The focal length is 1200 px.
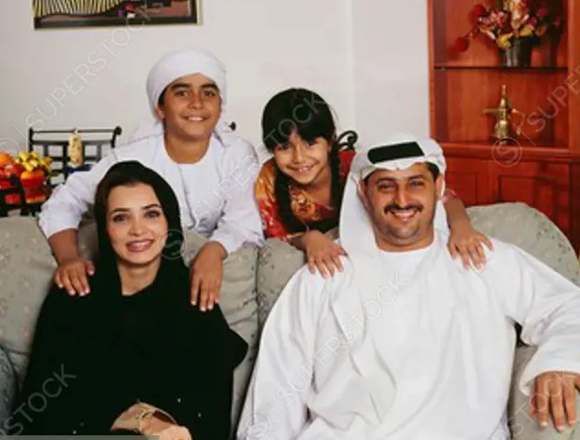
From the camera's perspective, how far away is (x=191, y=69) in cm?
324

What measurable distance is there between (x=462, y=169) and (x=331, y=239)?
317 centimetres

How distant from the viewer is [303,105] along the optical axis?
3.14 m

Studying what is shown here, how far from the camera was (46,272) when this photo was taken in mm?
3143

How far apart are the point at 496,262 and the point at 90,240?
3.55 ft

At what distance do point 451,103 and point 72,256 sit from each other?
363cm

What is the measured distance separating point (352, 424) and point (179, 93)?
105cm

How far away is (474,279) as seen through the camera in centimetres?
285

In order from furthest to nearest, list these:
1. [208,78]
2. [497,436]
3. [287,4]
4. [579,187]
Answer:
[287,4], [579,187], [208,78], [497,436]

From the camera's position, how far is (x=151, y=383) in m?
2.79

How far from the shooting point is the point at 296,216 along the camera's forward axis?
325 cm

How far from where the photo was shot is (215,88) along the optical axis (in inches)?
129

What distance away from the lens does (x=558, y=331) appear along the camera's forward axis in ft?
8.97

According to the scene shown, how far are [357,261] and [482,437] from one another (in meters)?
0.52

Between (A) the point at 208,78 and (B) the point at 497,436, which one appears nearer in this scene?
(B) the point at 497,436

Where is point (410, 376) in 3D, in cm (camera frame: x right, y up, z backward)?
(28, -36, -277)

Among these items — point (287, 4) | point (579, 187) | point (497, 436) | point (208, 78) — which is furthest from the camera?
point (287, 4)

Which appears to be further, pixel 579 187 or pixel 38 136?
pixel 38 136

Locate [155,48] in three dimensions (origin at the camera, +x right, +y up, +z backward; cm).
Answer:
(-77, 98, -688)

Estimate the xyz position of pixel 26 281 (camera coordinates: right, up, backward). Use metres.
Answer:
(-0.69, -0.16, -3.15)

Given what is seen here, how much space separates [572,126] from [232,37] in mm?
2167

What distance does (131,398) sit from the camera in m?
2.76

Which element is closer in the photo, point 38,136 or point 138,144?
point 138,144
